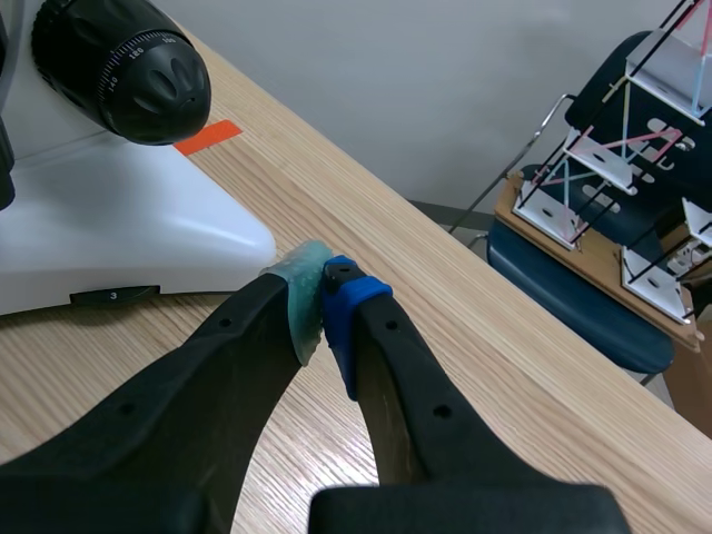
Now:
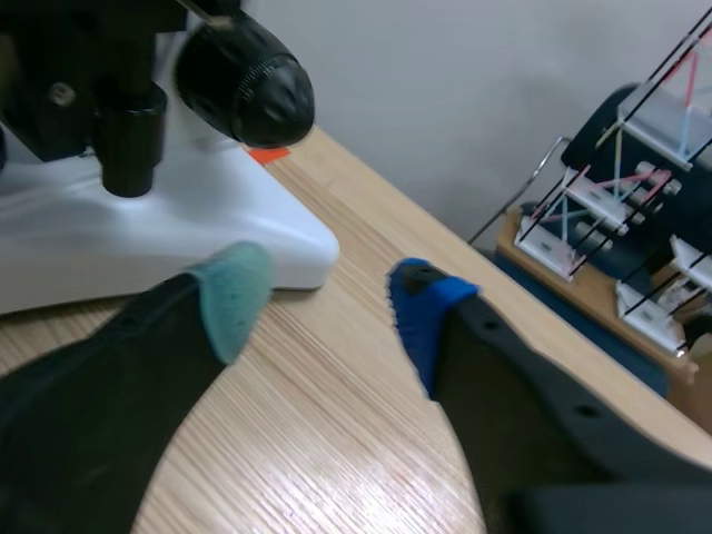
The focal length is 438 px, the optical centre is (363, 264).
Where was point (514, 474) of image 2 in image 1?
on the gripper
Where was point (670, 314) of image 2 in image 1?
[678, 280]
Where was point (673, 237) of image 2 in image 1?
[683, 199]
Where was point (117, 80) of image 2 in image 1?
out of view
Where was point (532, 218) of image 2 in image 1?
[533, 183]
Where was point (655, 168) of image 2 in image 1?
[666, 126]
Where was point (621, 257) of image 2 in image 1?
[628, 221]
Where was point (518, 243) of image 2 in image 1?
[517, 209]
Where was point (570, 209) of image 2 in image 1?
[572, 173]
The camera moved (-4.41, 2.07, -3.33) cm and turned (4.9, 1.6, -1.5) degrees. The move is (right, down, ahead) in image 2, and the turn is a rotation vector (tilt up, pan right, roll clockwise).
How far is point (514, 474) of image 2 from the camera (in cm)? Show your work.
Same point in image 1: it moves with the camera, so can't triangulate
Depth: about 6.6 cm
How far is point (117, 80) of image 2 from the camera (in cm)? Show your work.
Same point in image 1: out of view, so can't triangulate
Depth: about 16.0 cm
